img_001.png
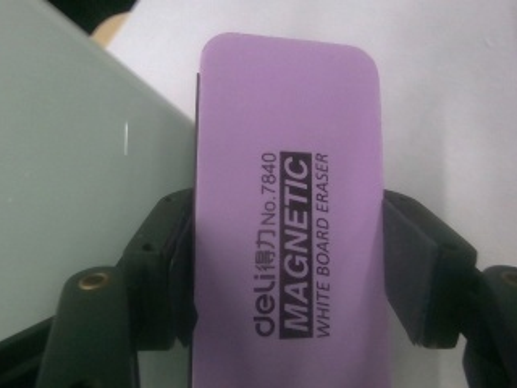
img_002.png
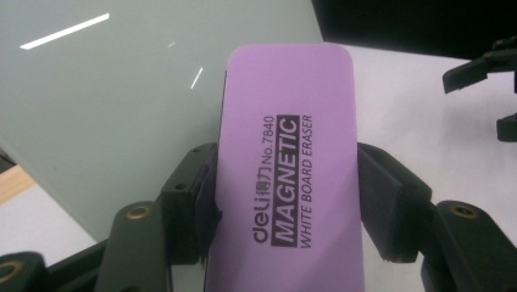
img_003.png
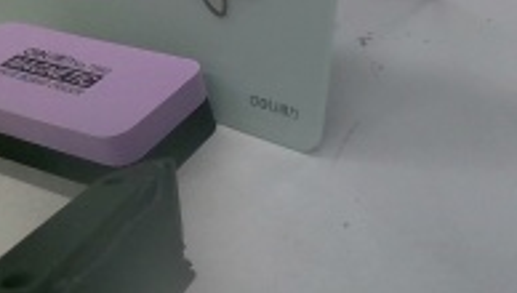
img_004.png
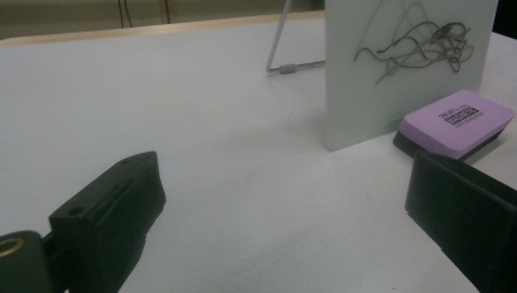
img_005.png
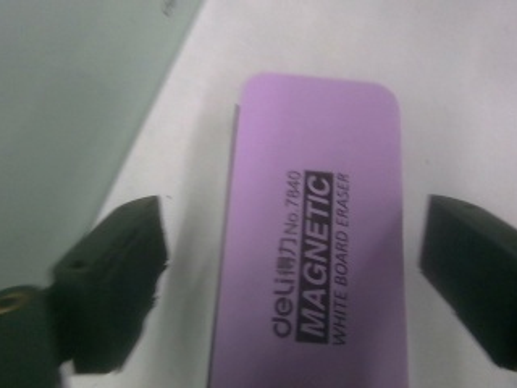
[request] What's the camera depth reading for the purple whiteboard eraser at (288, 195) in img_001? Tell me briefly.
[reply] About 8.0 cm from the camera.
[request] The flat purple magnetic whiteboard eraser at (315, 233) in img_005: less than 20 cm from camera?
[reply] yes
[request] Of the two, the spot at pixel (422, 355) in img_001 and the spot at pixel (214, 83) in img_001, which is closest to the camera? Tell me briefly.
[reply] Looks like the spot at pixel (214, 83) in img_001.
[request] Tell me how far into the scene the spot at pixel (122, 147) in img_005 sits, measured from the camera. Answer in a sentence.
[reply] It's 12.7 cm away.
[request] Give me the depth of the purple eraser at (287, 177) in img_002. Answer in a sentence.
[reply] It's roughly 8.1 cm from the lens.
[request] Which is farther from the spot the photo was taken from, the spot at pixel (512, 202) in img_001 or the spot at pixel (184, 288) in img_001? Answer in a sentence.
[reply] I think the spot at pixel (512, 202) in img_001.
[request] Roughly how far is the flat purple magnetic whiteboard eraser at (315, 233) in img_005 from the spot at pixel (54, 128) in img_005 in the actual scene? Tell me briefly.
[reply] Best guess: 8.2 cm.
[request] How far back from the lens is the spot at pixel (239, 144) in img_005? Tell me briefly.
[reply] Looks like 10.4 cm.
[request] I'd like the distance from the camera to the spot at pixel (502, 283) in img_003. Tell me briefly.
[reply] Maybe 15.5 cm.
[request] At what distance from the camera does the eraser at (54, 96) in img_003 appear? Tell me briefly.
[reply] About 21.9 cm from the camera.
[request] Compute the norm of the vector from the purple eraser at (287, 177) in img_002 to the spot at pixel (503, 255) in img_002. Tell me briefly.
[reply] Straight line: 5.0 cm.
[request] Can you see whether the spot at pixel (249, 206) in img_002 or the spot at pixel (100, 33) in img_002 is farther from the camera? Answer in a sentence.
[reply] The spot at pixel (100, 33) in img_002 is the more distant one.
